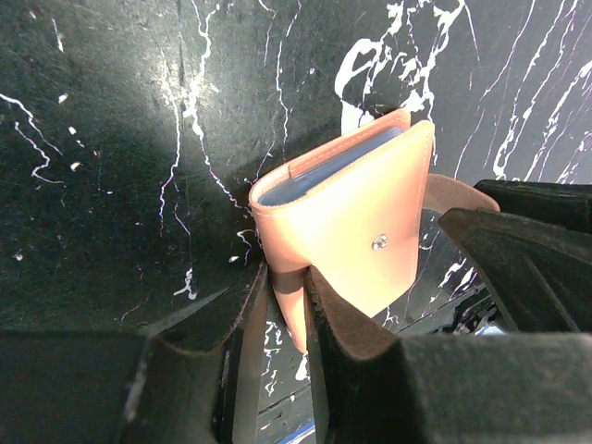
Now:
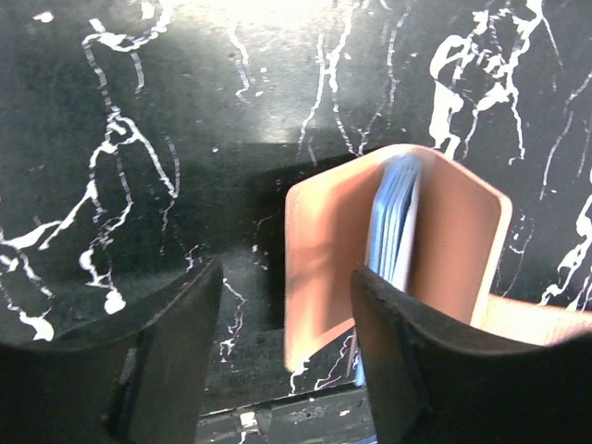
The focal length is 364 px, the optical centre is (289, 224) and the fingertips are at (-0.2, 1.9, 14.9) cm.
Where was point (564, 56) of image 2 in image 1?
[482, 50]
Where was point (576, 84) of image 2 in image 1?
[491, 79]
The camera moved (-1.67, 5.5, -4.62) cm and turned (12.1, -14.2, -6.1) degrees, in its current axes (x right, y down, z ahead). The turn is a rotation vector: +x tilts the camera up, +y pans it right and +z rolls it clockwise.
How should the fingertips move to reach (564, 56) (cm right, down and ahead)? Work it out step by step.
Match in image 1: (482, 50)
Lens distortion: small
Without the rotation = (482, 50) rotated by (-12.1, 14.2, 6.1) degrees = (613, 142)
Shift in y = 142 − 56 = 86 px
Pixels from centre = 142 − 224 = -82 px
Depth = (focal length × move down − pixels from centre × move ahead) / shift = (364 × 5.5 − (-82) × (-4.62)) / 86 = (2002 − 378.84) / 86 = 1623.16 / 86 = 18.9 cm
Right of the camera ≈ 14.5 cm
Down from the camera ≈ -8.8 cm
From the fingertips = (right, down, depth) − fingertips = (14.5, -8.8, 18.9) − (-0.2, 1.9, 14.9) = (14.7, -10.7, 4.0) cm
If I closed now, would that point be between the fingertips? no
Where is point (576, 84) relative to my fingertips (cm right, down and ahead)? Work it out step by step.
Match in image 1: (491, 79)
Lens distortion: small
Without the rotation = (491, 79) rotated by (-12.1, 14.2, 6.1) degrees = (626, 173)
Shift in y = 173 − 84 = 89 px
Pixels from centre = 173 − 224 = -51 px
Depth = (focal length × move down − pixels from centre × move ahead) / shift = (364 × 5.5 − (-51) × (-4.62)) / 89 = (2002 − 235.62) / 89 = 1766.38 / 89 = 19.8 cm
Right of the camera ≈ 15.9 cm
Down from the camera ≈ -7.7 cm
From the fingertips = (right, down, depth) − fingertips = (15.9, -7.7, 19.8) − (-0.2, 1.9, 14.9) = (16.1, -9.6, 4.9) cm
If I closed now, would that point be between the fingertips? no
